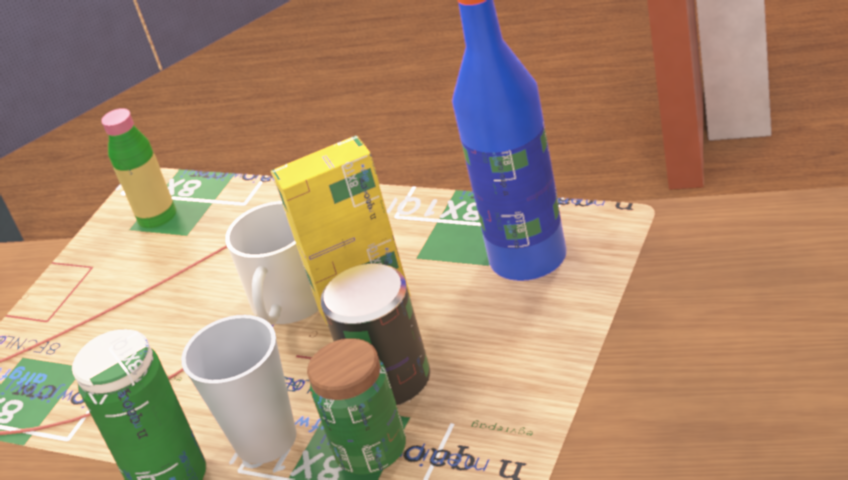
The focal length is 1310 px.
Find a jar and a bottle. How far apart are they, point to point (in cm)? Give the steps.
Jar: pixel (137, 409), depth ≈ 103.2 cm
Bottle: pixel (138, 171), depth ≈ 138.9 cm
Offset across the image ≈ 22.1 cm
Depth offset = 138.9 − 103.2 = 35.7 cm
Total distance = √(offset across the image² + depth offset²) = √(22.1² + 35.7²) = 42.0 cm
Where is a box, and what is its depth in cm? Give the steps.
Position in the image: (336, 213)
Opposite edges: (297, 245), (387, 215)
Span in the image = √((387 − 297)² + (245 − 215)²) = 95 px
Real span ≈ 8.7 cm
Depth = focal length × real span ÷ span in the image = 1310 × 8.7 ÷ 95 = 120.0 cm
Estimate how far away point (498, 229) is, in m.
1.204
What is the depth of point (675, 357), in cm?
111.8
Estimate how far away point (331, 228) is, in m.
1.174
